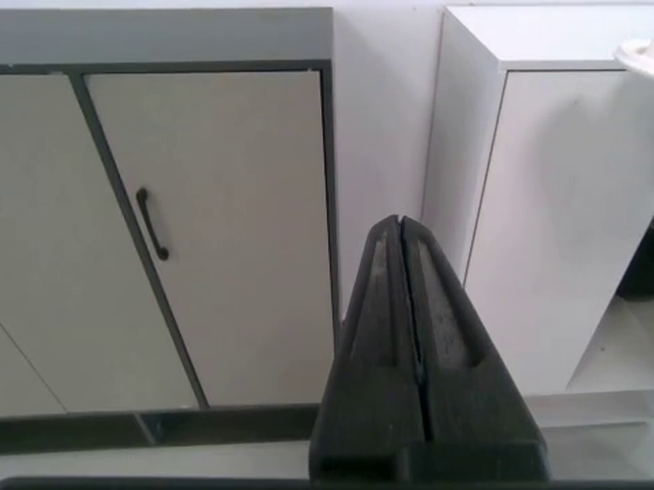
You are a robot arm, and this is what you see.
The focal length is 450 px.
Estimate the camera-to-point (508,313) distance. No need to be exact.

63 cm

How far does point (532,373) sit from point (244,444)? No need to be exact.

54 cm

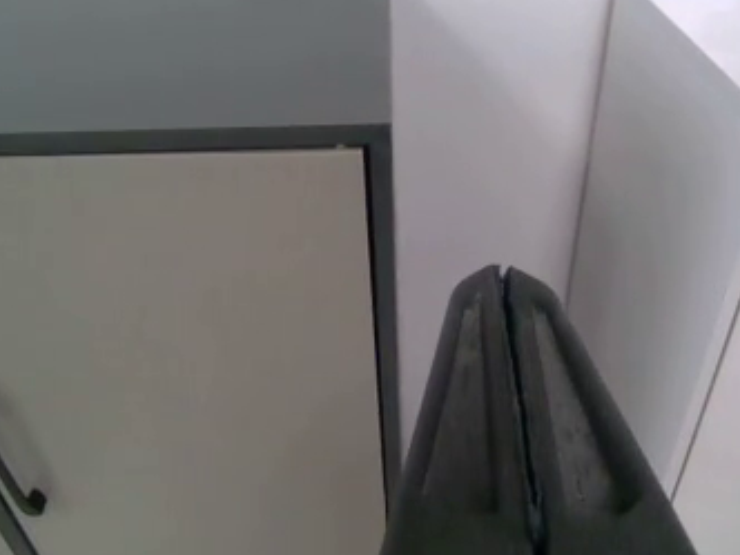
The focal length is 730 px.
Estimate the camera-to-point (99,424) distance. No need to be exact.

39 cm

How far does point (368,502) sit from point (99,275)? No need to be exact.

20 cm

